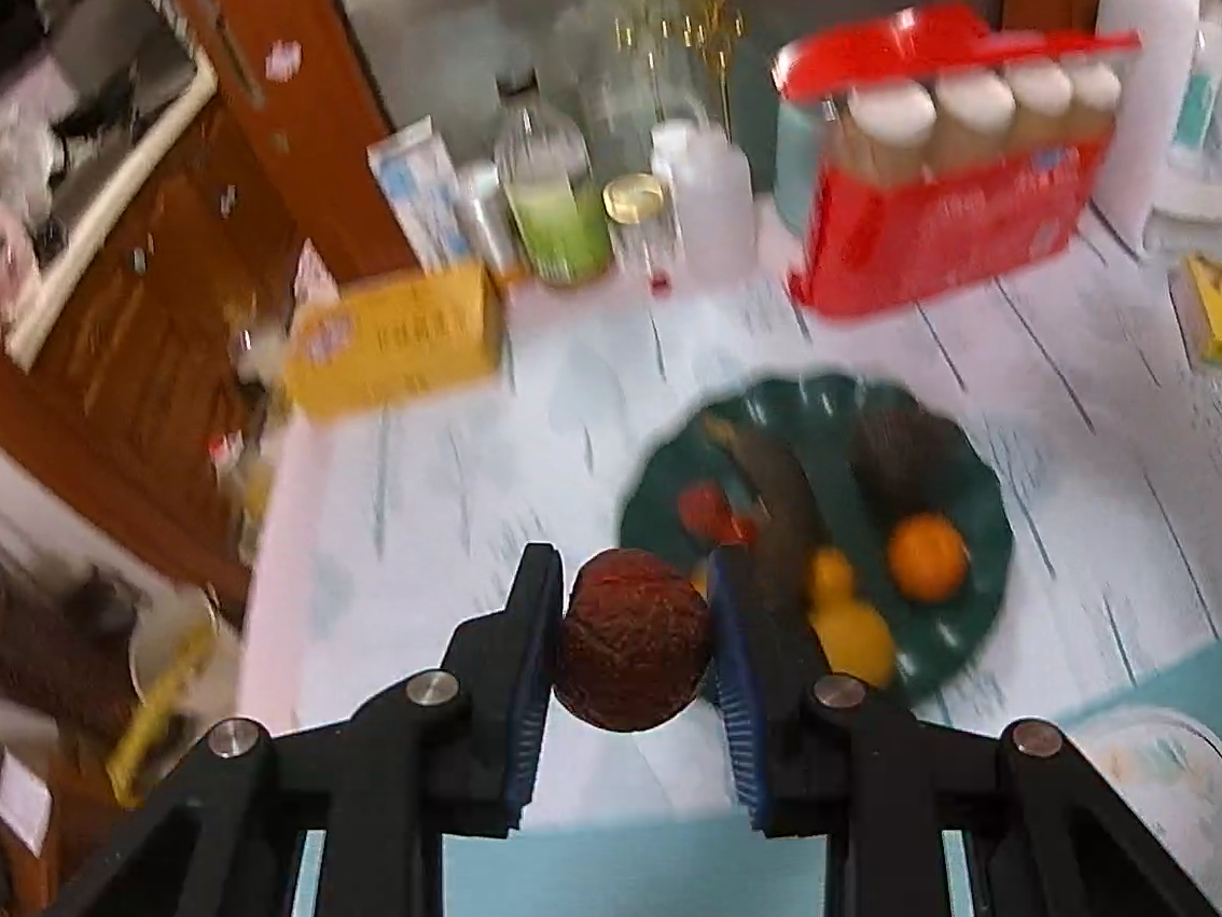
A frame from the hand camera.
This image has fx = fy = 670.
- What's the depth of the wrinkled dark-red fruit near 636,628 in this frame? (in centimeters) Digits only.
= 10.0
- What's the actual width across the wrinkled dark-red fruit near 636,628? (in centimeters) Digits only.
= 2.5
- What's the distance between the cherry tomato near 702,506 and the wrinkled dark-red fruit near 636,628? (in centimeters) Digits only.
= 30.1
- Along the viewing direction, how far away is the cherry tomato near 702,506? (in centimeters) Digits only.
= 39.6
